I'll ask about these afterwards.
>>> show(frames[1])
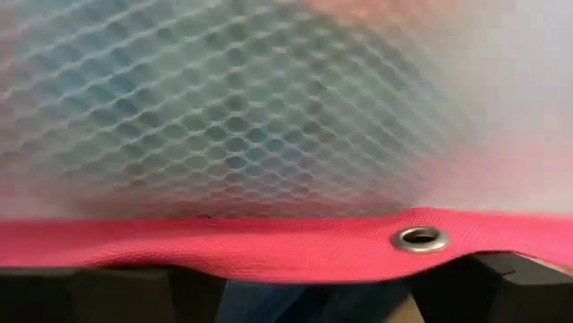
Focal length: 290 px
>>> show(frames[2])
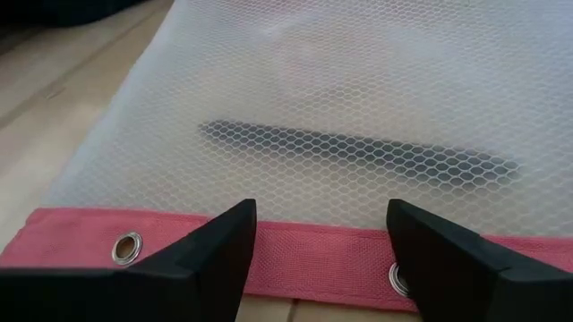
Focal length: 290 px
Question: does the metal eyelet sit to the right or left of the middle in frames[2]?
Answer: Left

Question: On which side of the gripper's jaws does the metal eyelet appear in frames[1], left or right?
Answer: Right

